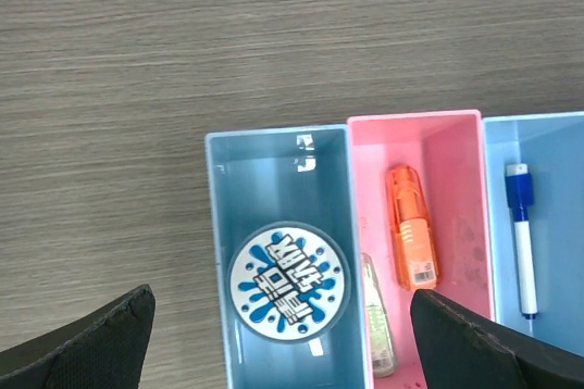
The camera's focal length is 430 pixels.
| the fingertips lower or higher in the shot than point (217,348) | higher |
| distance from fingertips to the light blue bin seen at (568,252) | 0.227 m |
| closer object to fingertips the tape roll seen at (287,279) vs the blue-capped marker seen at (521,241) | the tape roll |
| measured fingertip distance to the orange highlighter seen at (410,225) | 0.163 m |
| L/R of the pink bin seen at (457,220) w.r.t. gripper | right |
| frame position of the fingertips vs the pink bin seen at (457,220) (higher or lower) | lower |
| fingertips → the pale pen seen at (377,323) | 0.163 m |
